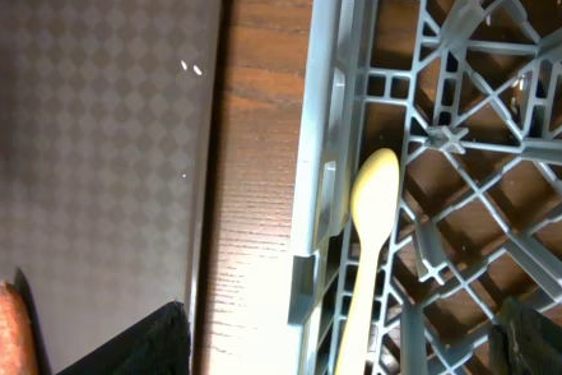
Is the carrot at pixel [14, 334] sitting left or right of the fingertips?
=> Left
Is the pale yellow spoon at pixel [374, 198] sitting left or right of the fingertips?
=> Right
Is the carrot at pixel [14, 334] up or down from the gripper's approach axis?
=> Down
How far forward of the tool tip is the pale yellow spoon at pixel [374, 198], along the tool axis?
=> Approximately 0.124 m
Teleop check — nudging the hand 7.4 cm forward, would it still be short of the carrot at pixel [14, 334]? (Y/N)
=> Y
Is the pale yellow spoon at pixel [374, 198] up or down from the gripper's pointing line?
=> Down
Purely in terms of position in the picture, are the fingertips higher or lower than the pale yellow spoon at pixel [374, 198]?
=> Lower
